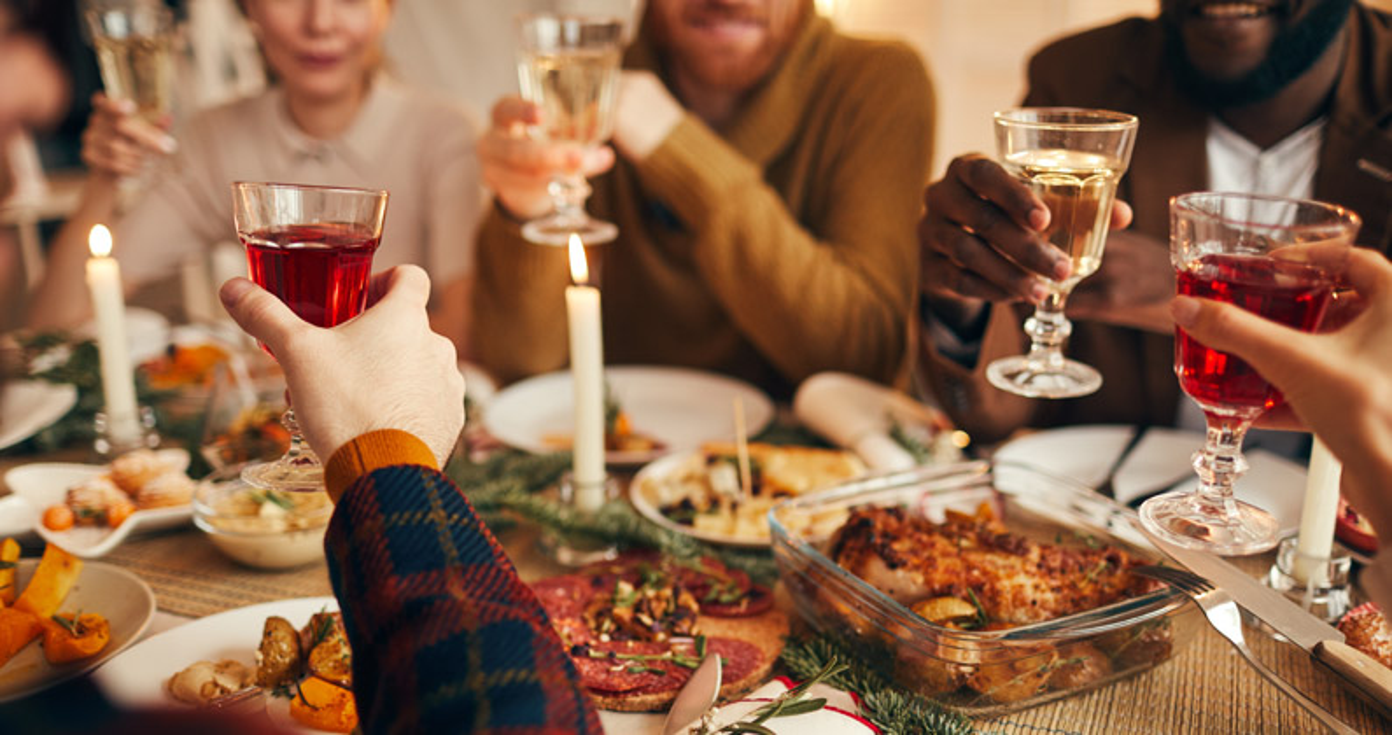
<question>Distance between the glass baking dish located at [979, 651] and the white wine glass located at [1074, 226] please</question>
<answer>251 mm.</answer>
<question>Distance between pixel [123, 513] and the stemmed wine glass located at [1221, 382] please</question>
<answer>671 mm.</answer>
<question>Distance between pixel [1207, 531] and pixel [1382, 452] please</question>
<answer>142 mm.</answer>
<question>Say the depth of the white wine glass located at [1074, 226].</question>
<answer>809 mm.</answer>
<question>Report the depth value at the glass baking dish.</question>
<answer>710 mm.</answer>
